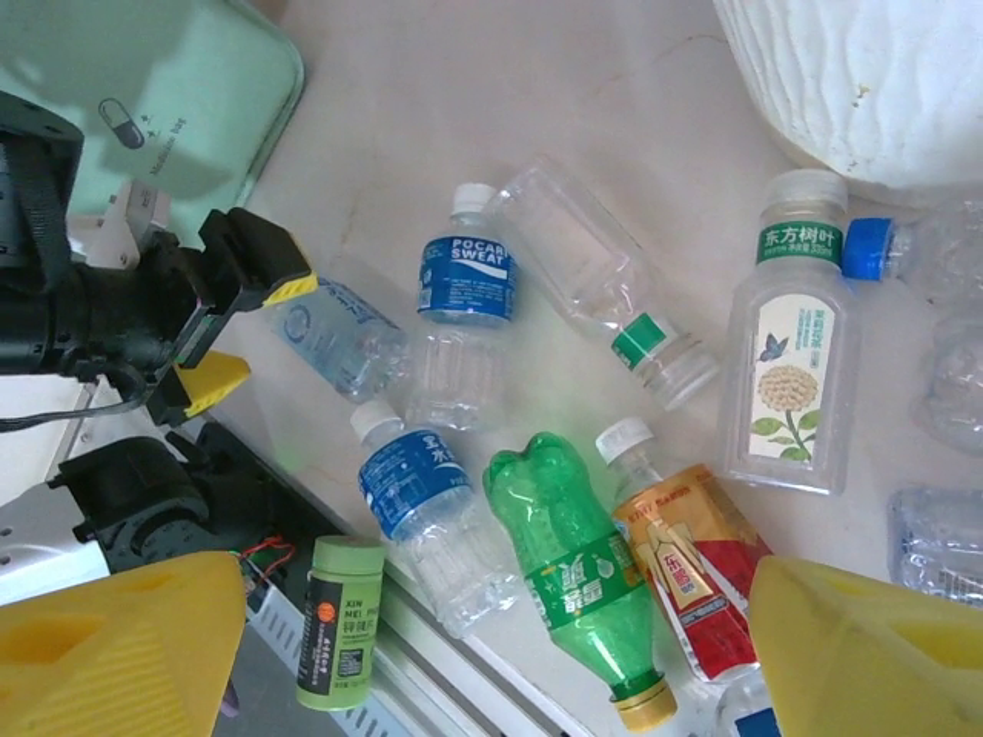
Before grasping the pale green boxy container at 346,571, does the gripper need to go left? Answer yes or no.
yes

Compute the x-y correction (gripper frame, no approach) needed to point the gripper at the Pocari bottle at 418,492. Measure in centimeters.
Move the gripper 4.6 centimeters to the left and 15.9 centimeters down.

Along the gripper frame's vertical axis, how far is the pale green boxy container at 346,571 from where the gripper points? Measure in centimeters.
Go 23.3 centimeters down.

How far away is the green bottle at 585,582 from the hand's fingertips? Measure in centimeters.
I'd put it at 23.3 centimeters.

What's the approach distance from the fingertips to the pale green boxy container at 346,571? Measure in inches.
Roughly 9.1 inches ahead of the tips.

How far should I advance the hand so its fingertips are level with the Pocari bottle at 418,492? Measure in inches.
Close to 8.8 inches.

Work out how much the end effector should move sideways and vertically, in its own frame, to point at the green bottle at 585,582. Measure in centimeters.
The alignment correction needed for the green bottle at 585,582 in the end effector's frame is 4.7 centimeters to the right and 16.5 centimeters down.

